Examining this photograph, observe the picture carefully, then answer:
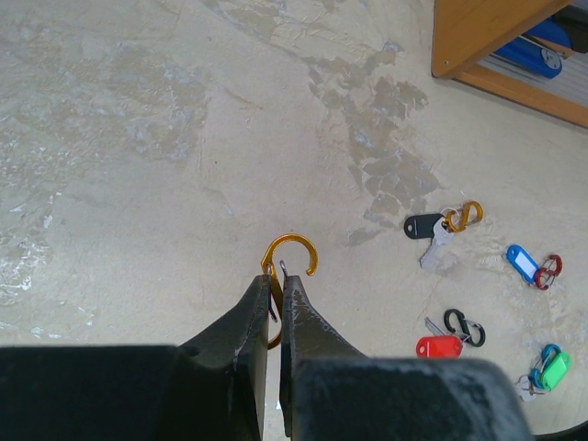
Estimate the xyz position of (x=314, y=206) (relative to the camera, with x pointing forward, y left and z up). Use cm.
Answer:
(30.2, -1.3, 1.5)

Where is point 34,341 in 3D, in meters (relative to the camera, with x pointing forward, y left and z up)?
(0.227, 0.170, -0.076)

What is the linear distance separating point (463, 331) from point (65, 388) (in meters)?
0.367

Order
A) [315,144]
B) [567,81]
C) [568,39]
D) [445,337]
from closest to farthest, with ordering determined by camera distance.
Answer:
1. [315,144]
2. [445,337]
3. [568,39]
4. [567,81]

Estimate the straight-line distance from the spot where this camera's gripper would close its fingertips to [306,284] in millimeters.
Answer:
148

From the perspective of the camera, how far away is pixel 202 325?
263 millimetres

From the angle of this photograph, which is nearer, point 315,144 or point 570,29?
point 315,144

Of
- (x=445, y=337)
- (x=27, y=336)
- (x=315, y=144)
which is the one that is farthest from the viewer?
(x=445, y=337)

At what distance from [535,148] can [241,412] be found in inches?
17.97

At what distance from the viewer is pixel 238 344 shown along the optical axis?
77 mm

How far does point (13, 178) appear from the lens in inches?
9.10

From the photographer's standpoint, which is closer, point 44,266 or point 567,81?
point 44,266

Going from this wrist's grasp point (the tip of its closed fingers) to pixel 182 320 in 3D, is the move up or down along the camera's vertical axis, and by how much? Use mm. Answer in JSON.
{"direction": "down", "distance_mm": 45}

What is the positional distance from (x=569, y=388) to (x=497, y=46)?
362 millimetres

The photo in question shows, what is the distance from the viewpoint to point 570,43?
36.0cm

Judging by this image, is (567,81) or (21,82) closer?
(21,82)

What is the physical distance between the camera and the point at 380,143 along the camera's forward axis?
0.331m

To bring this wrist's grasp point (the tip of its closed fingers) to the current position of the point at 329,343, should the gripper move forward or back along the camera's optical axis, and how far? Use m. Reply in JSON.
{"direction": "back", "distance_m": 0.068}

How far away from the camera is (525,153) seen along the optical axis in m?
0.395

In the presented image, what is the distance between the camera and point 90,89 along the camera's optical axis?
252 mm

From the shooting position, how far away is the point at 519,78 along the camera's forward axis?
391mm

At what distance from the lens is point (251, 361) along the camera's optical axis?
0.066 meters

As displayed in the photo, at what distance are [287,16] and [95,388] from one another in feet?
1.120

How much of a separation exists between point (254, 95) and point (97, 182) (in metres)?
0.137

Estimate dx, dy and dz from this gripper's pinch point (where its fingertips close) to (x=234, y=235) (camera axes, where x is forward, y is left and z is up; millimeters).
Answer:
(129, 41, 16)

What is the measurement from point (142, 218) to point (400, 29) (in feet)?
0.983

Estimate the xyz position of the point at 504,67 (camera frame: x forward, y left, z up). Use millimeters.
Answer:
(385, -225, 170)
